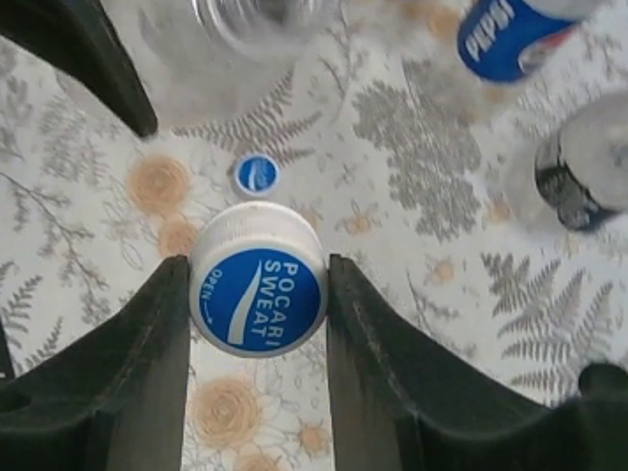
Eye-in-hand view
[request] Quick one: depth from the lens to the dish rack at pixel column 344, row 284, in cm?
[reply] Not in frame.
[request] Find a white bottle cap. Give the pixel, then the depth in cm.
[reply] column 258, row 276, 14 centimetres
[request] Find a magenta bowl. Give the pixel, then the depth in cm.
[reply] Not in frame.
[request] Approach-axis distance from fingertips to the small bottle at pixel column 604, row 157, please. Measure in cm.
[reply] 16
